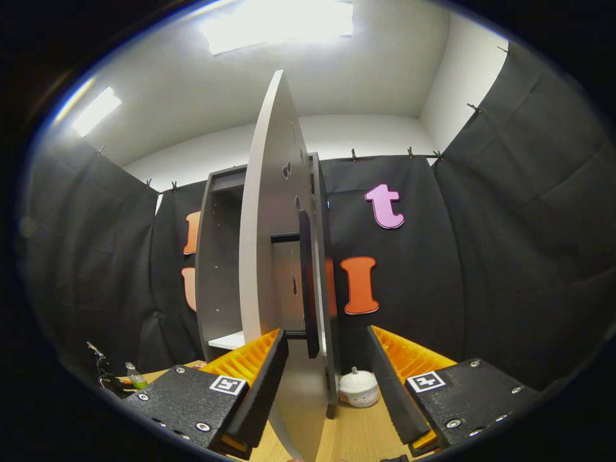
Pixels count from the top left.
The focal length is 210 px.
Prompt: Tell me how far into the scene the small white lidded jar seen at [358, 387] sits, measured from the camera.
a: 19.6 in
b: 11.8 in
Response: b: 11.8 in

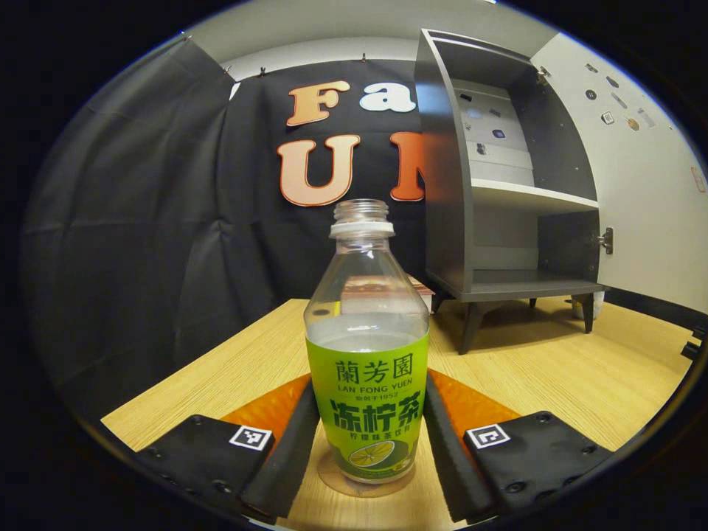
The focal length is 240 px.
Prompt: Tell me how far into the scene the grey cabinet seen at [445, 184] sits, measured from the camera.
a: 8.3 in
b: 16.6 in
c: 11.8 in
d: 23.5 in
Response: b: 16.6 in

